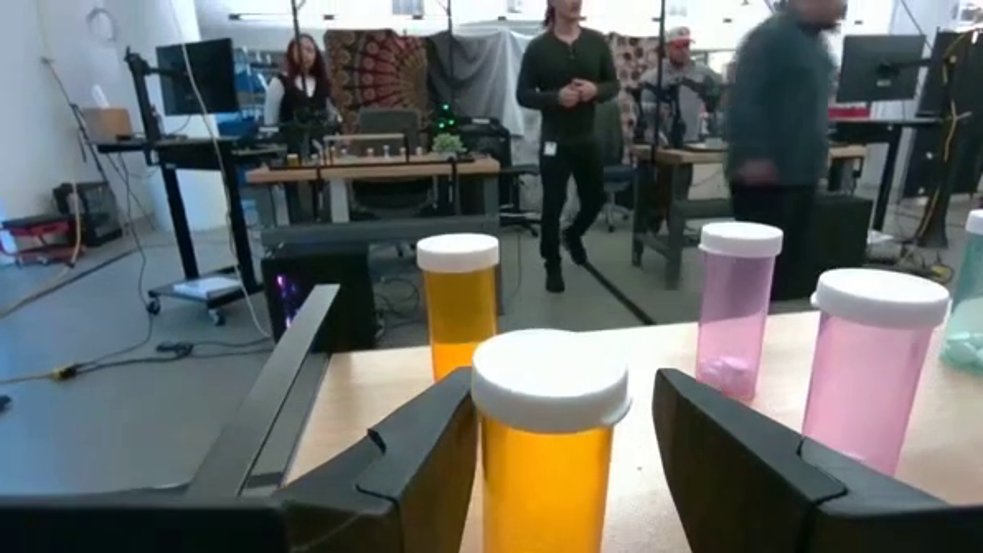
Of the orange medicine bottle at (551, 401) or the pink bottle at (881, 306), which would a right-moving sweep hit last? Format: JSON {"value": "the pink bottle"}
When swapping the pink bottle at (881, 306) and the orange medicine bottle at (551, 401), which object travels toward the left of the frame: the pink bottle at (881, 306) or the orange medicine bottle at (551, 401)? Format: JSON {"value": "the pink bottle"}
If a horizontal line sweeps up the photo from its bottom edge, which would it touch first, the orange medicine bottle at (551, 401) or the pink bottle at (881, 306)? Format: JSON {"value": "the orange medicine bottle"}
